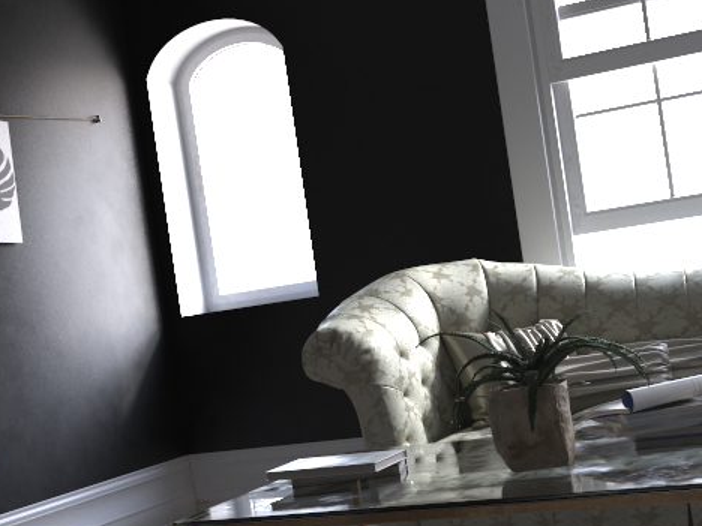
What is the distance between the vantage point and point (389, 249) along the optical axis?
6.75 m

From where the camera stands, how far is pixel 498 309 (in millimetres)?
5743

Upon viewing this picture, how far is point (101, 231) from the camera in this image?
6.78 meters

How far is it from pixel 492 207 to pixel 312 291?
1.22 m

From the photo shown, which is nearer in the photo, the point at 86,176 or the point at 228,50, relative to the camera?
the point at 86,176

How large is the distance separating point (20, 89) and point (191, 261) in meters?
1.52

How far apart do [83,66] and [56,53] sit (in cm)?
23

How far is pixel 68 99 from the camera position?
6688 millimetres

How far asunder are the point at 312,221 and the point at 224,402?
3.63 ft

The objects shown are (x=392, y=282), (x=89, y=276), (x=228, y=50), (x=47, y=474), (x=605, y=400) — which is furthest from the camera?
(x=228, y=50)

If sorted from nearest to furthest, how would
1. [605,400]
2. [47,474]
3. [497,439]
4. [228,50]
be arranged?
[497,439] < [605,400] < [47,474] < [228,50]

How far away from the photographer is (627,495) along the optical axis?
2.66 m

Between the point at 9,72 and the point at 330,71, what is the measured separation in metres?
1.61

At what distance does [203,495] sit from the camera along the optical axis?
7154 millimetres

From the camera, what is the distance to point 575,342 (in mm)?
3180

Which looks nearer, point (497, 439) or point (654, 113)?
point (497, 439)

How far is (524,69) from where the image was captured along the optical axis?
20.7ft

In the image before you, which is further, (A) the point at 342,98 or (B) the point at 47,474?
(A) the point at 342,98

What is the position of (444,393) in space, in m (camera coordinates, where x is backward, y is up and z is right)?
(-5.46, -0.54, 0.38)

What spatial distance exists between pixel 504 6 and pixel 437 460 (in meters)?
3.35

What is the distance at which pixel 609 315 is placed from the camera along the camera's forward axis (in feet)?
18.5

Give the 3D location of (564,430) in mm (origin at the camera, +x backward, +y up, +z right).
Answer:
(-3084, -390, 494)

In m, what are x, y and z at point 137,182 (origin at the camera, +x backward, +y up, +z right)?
(-7.18, 0.44, -1.16)
